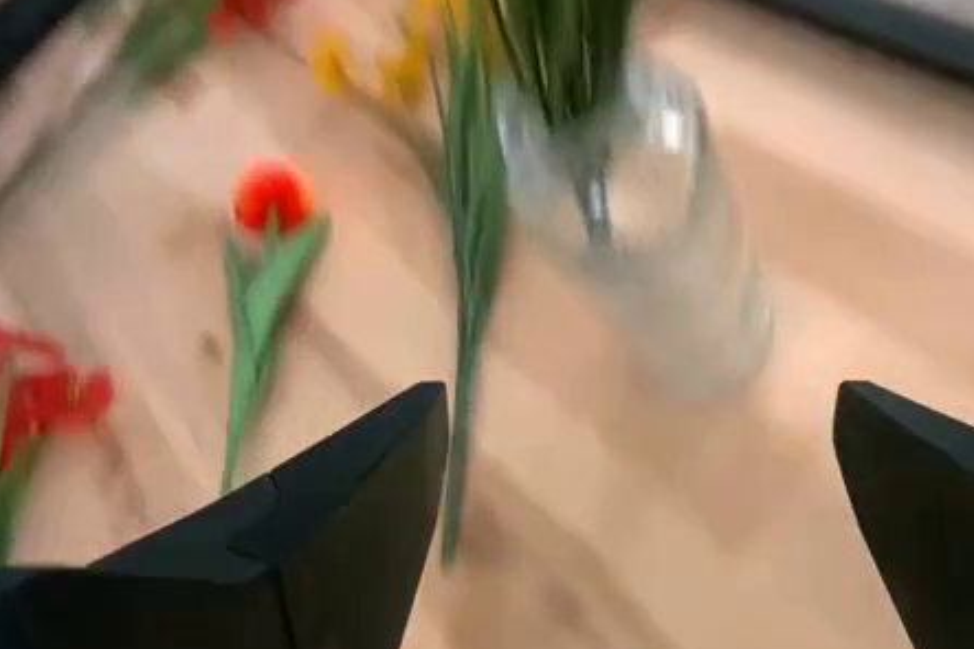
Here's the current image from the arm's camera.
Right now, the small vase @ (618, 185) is 6.5 cm from the gripper tips.
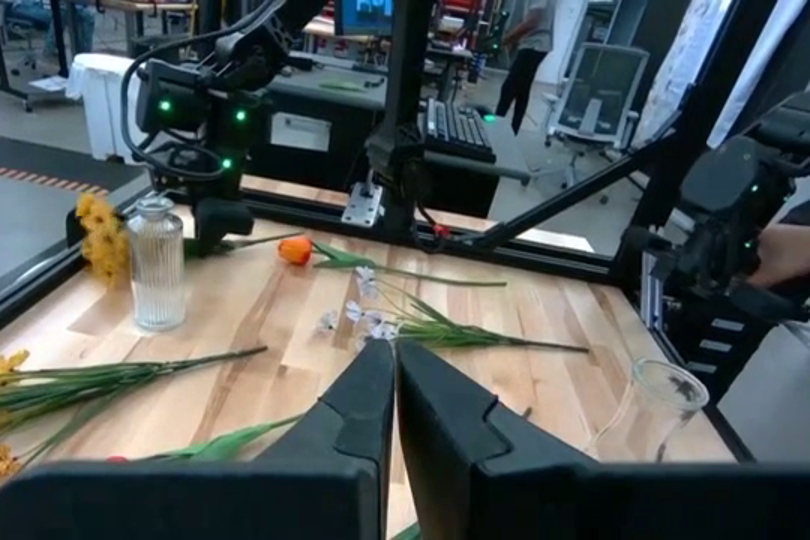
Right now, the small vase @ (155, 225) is 40.6 cm from the gripper tips.
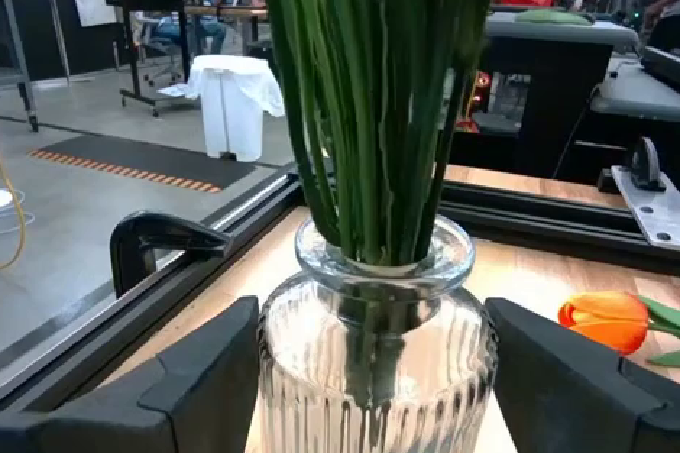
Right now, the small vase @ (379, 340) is 2.1 cm from the gripper tips.
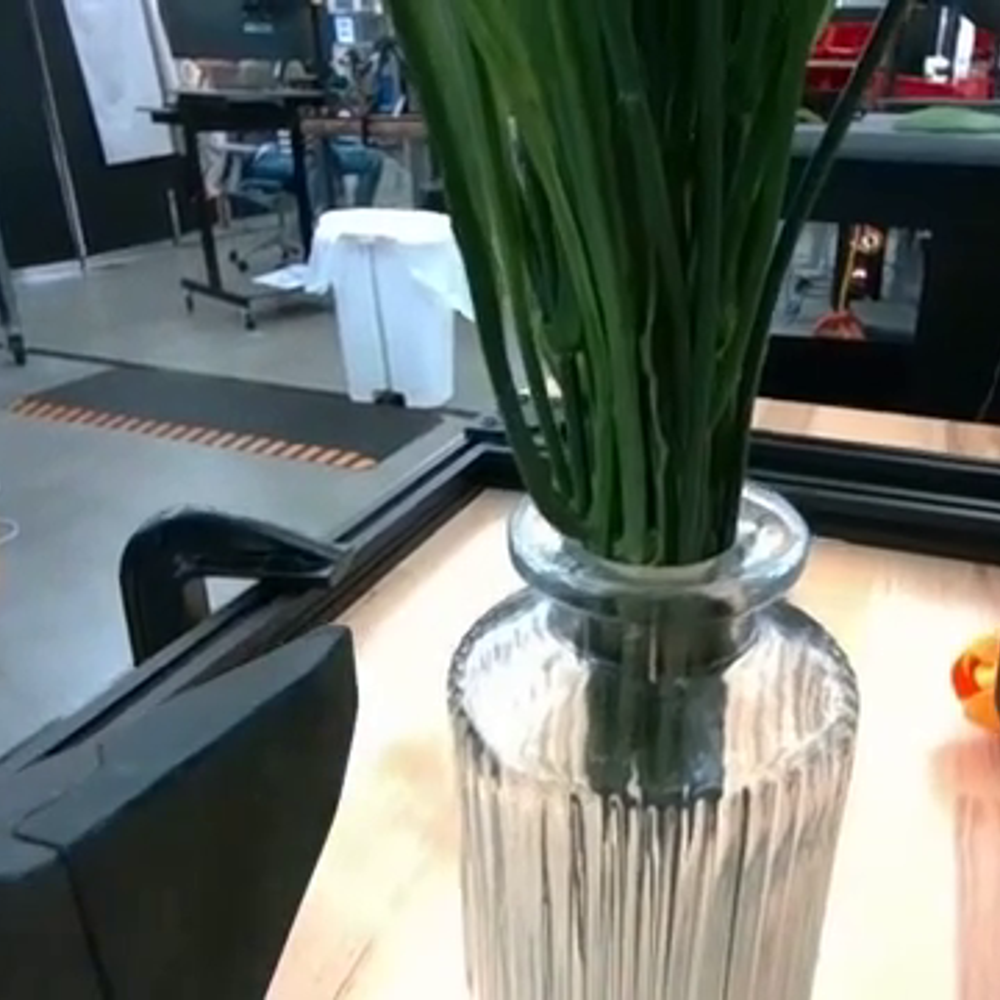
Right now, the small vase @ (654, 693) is 1.1 cm from the gripper tips.
